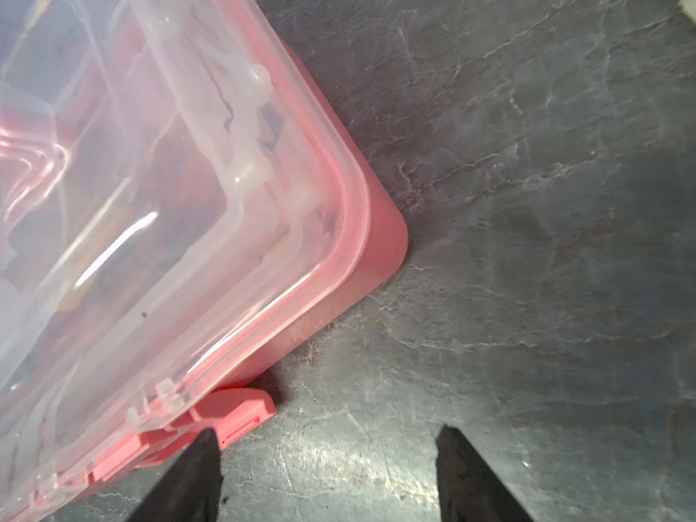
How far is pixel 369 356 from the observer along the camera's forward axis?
178mm

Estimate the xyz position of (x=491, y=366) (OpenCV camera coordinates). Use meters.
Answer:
(0.057, 0.039, 0.156)

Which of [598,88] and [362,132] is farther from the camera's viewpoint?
[362,132]

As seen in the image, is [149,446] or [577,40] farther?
[577,40]

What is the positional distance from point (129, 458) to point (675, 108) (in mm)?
220

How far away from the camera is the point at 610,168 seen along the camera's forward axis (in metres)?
0.144

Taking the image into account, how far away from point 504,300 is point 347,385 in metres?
0.079

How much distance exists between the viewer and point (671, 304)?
5.31 inches

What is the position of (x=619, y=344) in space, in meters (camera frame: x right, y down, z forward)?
(0.095, 0.027, 0.140)

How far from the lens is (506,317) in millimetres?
155

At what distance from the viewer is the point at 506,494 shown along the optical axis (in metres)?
0.076

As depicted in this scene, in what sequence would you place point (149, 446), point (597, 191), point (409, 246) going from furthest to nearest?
point (409, 246), point (597, 191), point (149, 446)

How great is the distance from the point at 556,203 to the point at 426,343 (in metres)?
0.074

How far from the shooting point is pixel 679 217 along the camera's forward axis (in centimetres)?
13.5

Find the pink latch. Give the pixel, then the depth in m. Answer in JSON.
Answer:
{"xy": [236, 415], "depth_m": 0.170}

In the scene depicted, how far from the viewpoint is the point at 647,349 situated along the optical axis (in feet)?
0.449

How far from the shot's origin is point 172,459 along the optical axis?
20.7 cm

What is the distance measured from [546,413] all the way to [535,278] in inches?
1.85
